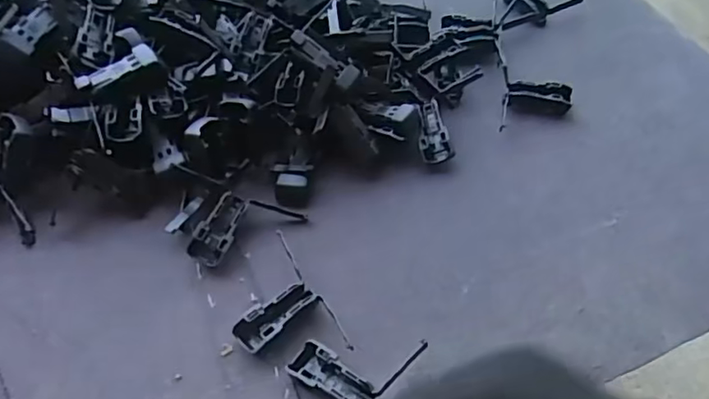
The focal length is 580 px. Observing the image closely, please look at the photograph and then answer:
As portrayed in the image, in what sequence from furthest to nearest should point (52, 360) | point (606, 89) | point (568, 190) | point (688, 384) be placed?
point (688, 384) → point (606, 89) → point (568, 190) → point (52, 360)

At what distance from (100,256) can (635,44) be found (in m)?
0.418

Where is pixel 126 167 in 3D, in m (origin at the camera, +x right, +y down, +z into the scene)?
(-0.136, -0.018, 0.362)

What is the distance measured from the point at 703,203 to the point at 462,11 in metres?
0.242

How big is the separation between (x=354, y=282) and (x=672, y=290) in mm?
188

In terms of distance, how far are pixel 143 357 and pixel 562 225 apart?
25.5 cm

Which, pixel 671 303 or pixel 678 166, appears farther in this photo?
pixel 678 166

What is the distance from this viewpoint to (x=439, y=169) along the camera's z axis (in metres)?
0.385

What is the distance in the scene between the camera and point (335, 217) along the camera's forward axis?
36.5 cm

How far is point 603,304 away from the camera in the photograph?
12.59 inches

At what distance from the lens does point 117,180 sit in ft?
1.189

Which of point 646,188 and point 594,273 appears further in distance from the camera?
point 646,188

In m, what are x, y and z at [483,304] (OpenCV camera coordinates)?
(0.074, 0.060, 0.321)

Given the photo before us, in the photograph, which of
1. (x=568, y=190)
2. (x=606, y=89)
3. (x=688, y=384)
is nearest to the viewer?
(x=568, y=190)

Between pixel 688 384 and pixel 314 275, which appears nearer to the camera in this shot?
pixel 314 275

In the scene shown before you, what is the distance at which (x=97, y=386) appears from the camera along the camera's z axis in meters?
0.305

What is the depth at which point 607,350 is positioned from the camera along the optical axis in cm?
30.3

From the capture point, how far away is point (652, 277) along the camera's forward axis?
0.329 metres

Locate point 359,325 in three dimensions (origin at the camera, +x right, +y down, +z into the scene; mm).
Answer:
(3, 71, 321)

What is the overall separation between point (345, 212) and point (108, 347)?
154 millimetres

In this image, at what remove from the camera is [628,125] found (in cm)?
40.2

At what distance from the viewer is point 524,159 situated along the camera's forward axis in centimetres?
38.4
